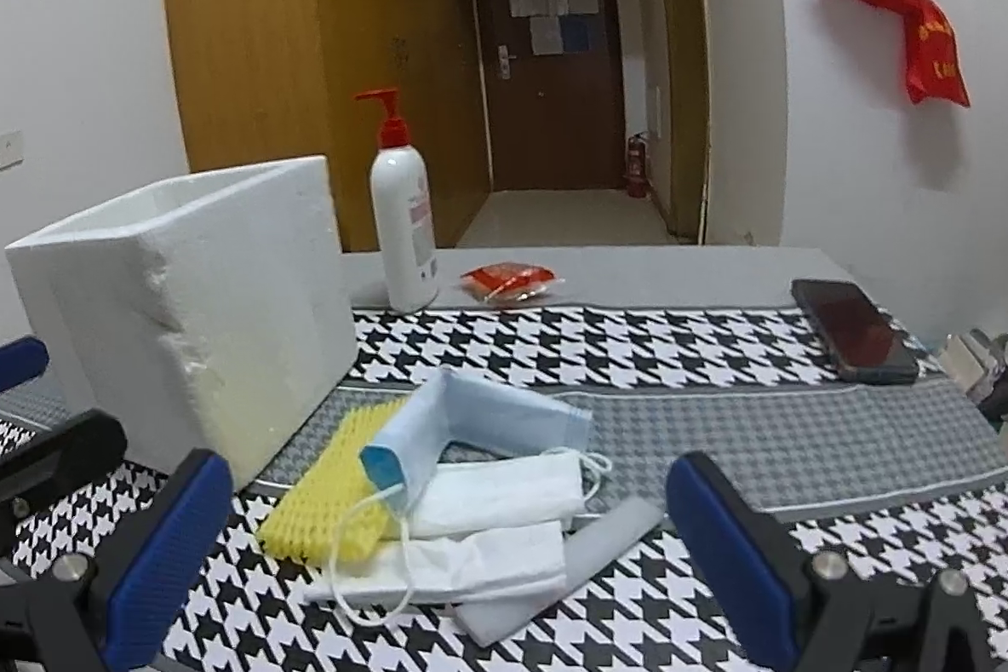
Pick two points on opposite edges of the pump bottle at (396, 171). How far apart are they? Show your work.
True size ≈ 19.8 cm
Edge pixels: (386, 89), (415, 311)
Size in the image = √((415 − 386)² + (311 − 89)²) = 224 px
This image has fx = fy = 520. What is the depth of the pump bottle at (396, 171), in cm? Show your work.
Distance = focal length × true size ÷ size in the image = 520 × 19.8 ÷ 224 = 46.0 cm
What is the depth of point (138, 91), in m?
1.345
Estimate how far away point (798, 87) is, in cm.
100.5
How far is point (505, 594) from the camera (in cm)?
18.6
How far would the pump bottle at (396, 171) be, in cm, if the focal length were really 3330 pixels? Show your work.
Distance = focal length × true size ÷ size in the image = 3330 × 19.8 ÷ 224 = 294.3 cm
